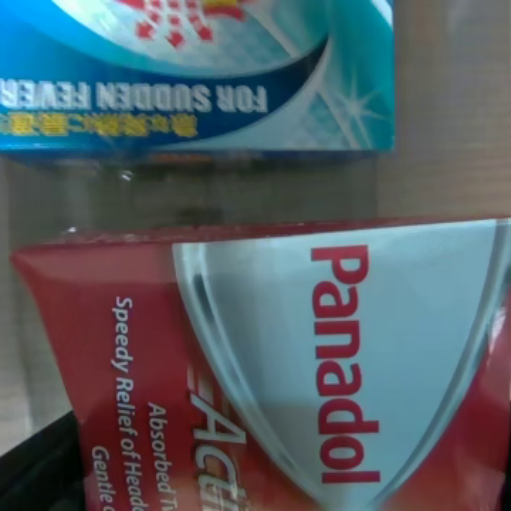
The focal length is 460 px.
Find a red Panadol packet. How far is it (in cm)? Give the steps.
Pixel: (283, 354)
Edges: (62, 374), (509, 364)
Apparent size = √((509 − 62)² + (374 − 364)²) = 447 px
Actual size ≈ 6.8 cm
Depth = focal length × actual size / apparent size = 460 × 6.8 / 447 = 7.0 cm
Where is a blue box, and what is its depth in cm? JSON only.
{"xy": [115, 77], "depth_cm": 11.0}
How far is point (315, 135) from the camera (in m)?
0.122
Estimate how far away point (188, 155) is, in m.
0.123
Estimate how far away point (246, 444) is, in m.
0.069
